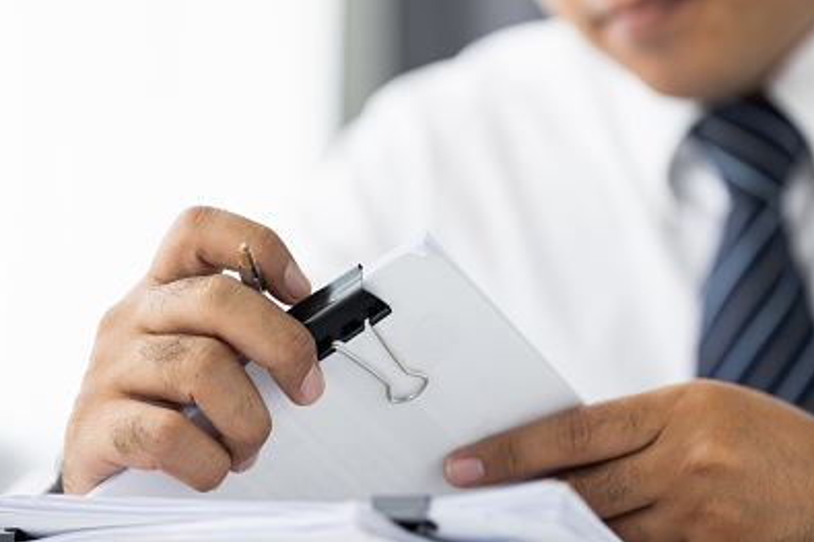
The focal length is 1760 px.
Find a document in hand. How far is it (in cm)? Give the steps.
Pixel: (363, 404)
Opposite edges: (99, 495), (516, 330)
Span in pixels = √((516 − 99)² + (495 − 330)²) = 448 px
Actual span ≈ 17.3 cm
Depth = focal length × actual span ÷ span in pixels = 1760 × 17.3 ÷ 448 = 68.0 cm
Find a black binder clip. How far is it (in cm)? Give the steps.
Pixel: (349, 322)
Opposite edges: (316, 291), (417, 396)
Span in pixels = √((417 − 316)² + (396 − 291)²) = 146 px
Actual span ≈ 5.4 cm
Depth = focal length × actual span ÷ span in pixels = 1760 × 5.4 ÷ 146 = 65.1 cm
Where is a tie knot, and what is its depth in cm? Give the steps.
Pixel: (751, 147)
Opposite edges: (716, 108), (784, 184)
Span in pixels = √((784 − 716)² + (184 − 108)²) = 102 px
Actual span ≈ 6.4 cm
Depth = focal length × actual span ÷ span in pixels = 1760 × 6.4 ÷ 102 = 110.4 cm
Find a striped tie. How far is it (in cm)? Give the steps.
Pixel: (759, 264)
Opposite edges: (742, 99), (771, 392)
Span in pixels = √((771 − 742)² + (392 − 99)²) = 294 px
Actual span ≈ 17.3 cm
Depth = focal length × actual span ÷ span in pixels = 1760 × 17.3 ÷ 294 = 103.6 cm
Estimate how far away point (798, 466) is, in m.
0.71
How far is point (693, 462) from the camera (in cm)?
69.9
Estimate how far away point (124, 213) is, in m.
1.37
